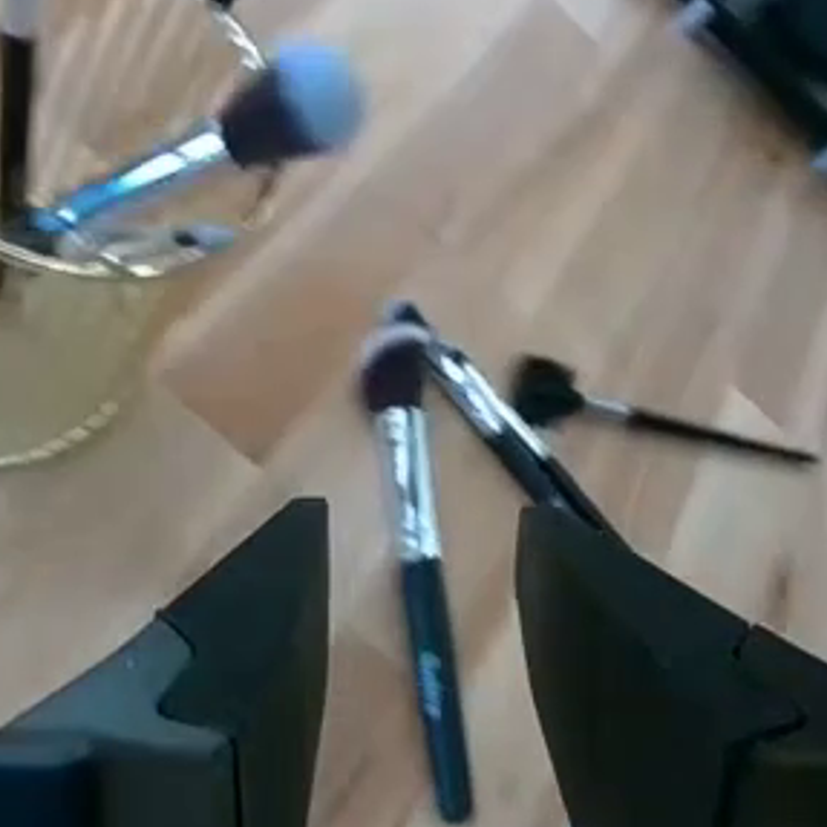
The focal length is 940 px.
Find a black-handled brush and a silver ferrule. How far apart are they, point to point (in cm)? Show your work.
Black-handled brush: pixel (551, 399), depth ≈ 32.6 cm
Silver ferrule: pixel (396, 422), depth ≈ 28.2 cm
Offset across the image ≈ 5.6 cm
Depth offset = 32.6 - 28.2 = 4.4 cm
Total distance = √(offset across the image² + depth offset²) = √(5.6² + 4.4²) = 7.1 cm
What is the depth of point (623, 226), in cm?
38.7
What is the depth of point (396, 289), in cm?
31.5
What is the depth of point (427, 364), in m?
0.306
